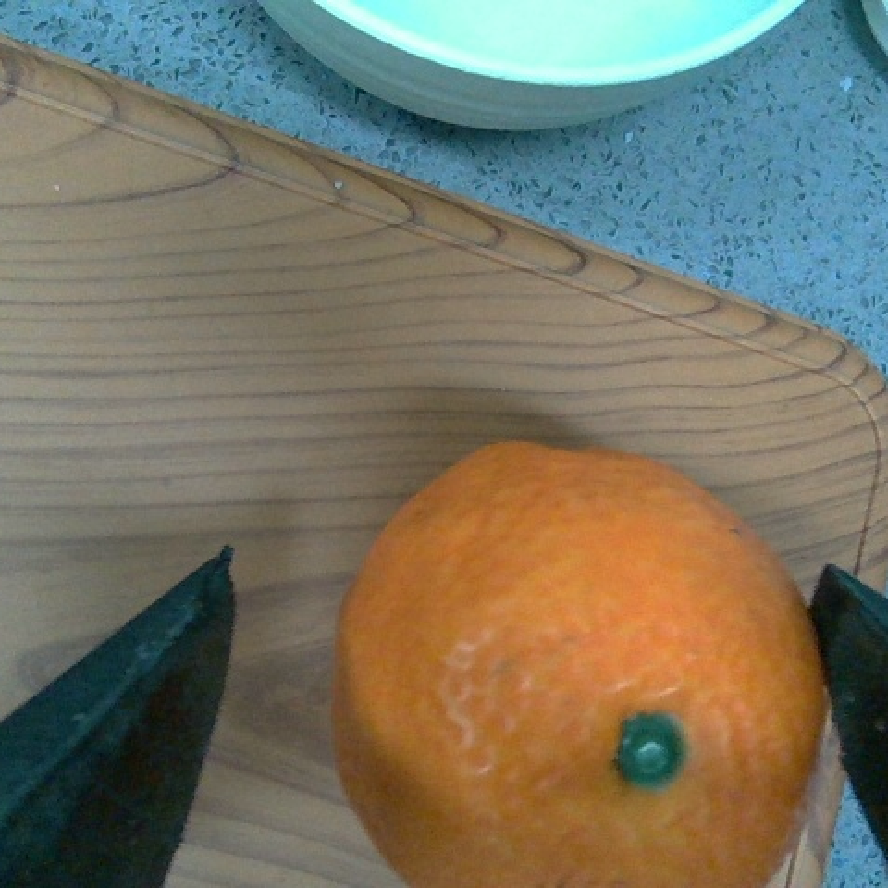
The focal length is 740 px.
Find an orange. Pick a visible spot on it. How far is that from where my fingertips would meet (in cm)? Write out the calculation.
Where the fingertips would meet: at (520, 589), depth ≈ 10.2 cm
Orange: at (576, 666), depth ≈ 8.1 cm
Ahead = object depth - fingertip depth = 8.1 - 10.2 = -2.1 cm
Right of the fingertips ≈ 0.4 cm
Down from the fingertips ≈ 0.5 cm
Total distance = sqrt(ahead^2 + right^2 + down^2) = sqrt((-2.1)^2 + 0.4^2 + 0.5^2) = 2.2 cm
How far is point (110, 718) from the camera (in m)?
0.070
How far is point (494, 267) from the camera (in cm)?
16.2
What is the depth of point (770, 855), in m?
0.083
